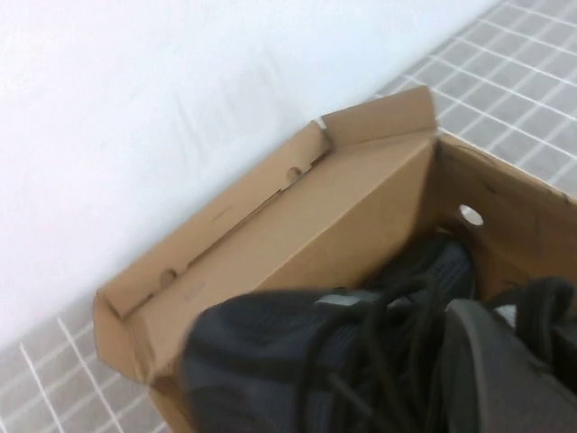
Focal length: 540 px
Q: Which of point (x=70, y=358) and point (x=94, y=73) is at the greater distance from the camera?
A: Point (x=70, y=358)
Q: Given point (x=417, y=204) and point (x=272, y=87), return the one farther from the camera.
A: Point (x=272, y=87)
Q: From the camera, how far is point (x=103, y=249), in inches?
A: About 25.1 inches
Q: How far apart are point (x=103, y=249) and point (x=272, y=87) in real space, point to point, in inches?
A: About 10.8 inches
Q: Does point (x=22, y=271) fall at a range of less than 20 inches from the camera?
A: No
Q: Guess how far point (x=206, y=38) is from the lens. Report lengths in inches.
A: About 22.0 inches
